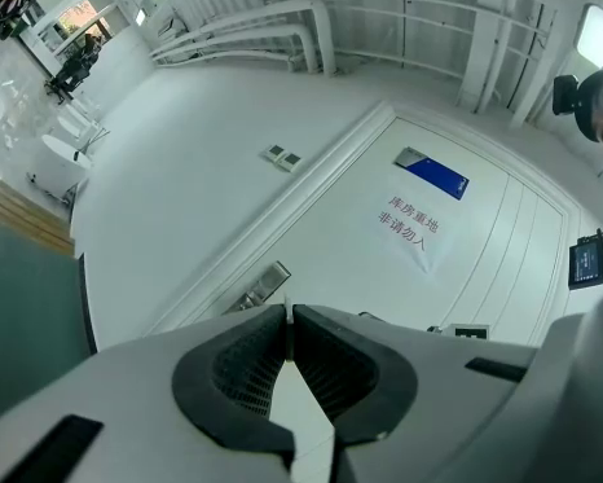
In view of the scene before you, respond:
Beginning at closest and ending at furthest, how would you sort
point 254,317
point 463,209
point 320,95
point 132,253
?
point 254,317 < point 463,209 < point 132,253 < point 320,95

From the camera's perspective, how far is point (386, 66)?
980 millimetres

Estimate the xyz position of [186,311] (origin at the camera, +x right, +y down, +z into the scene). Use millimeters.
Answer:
(-426, 277, 664)

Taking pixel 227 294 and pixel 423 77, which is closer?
pixel 227 294

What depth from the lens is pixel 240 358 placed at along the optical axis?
74 mm

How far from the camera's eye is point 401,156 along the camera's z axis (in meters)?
0.71

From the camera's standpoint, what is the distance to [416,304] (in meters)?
0.54

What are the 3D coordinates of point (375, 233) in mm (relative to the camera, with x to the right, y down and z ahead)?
(248, -22, 635)

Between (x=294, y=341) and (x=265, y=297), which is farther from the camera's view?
(x=265, y=297)

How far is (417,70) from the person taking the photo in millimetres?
910

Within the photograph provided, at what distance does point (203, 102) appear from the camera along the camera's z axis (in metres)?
1.31

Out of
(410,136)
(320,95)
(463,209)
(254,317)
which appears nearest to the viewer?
(254,317)

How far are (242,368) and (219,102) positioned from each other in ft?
5.69

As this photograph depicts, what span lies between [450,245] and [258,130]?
1.05 meters

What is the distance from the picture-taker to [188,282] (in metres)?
0.71

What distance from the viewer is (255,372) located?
86 mm

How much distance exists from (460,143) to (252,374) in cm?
105.5

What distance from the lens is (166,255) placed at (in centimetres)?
78.9

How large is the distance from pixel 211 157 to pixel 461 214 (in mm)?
1205

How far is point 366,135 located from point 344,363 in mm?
913

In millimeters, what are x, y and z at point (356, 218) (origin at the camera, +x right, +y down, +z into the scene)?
(192, -79, 669)

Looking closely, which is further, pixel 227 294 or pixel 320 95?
pixel 320 95

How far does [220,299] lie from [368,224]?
1.902 ft
